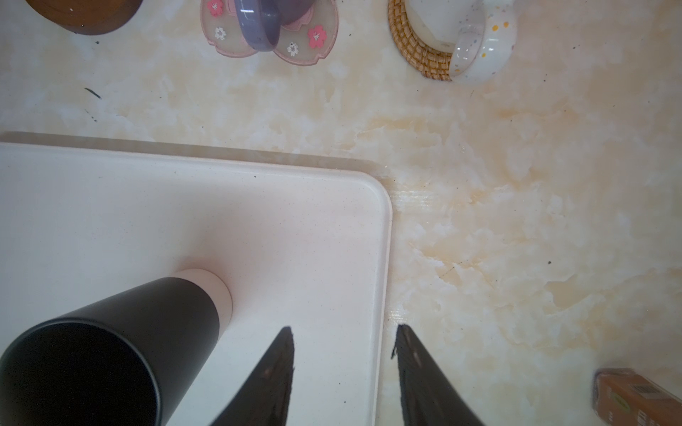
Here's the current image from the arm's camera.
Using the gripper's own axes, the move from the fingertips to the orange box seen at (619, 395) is 24.1 cm right, 14.4 cm down and 5.7 cm forward.
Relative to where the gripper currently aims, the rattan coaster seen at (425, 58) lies 6.9 cm right and 10.2 cm up.
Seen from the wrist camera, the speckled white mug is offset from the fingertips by 7.4 cm right.
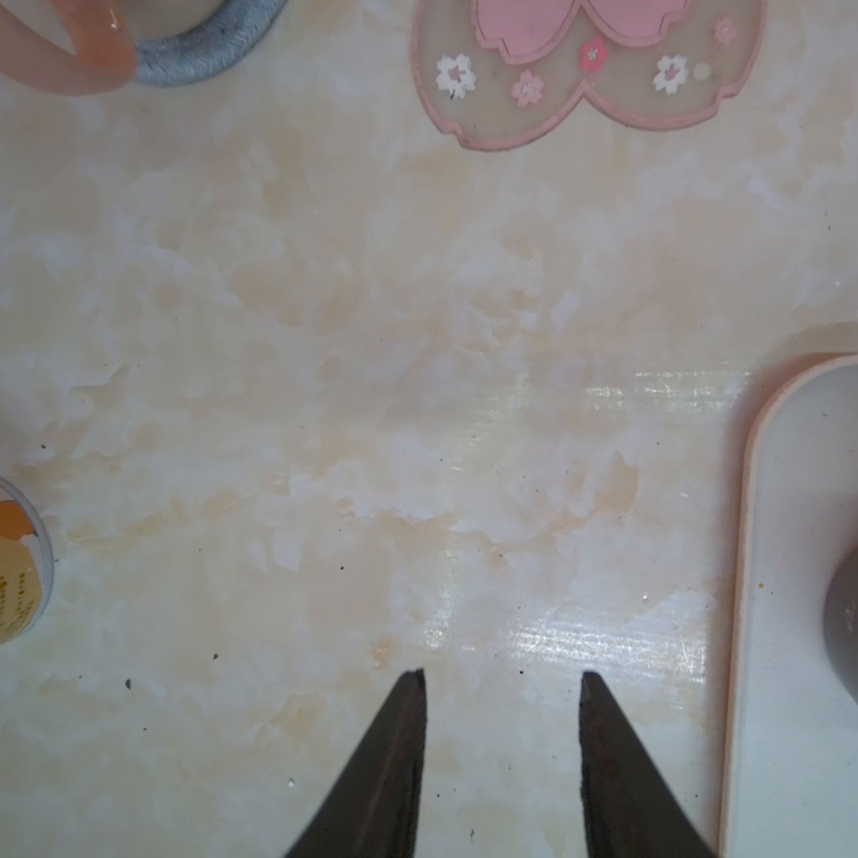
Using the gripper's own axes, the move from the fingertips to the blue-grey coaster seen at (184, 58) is 11.8 cm left, 12.0 cm up and 15.3 cm forward.
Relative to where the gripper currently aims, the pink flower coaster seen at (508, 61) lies 0.2 cm right and 11.8 cm up.
